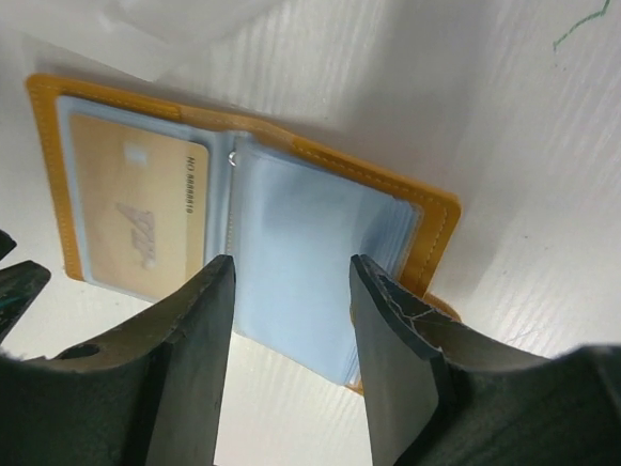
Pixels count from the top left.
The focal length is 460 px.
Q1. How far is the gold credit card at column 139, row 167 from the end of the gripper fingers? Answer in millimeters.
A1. 68 millimetres.

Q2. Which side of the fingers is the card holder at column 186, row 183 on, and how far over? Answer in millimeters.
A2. Left 38 millimetres.

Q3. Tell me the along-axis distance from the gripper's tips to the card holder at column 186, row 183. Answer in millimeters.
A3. 33 millimetres.

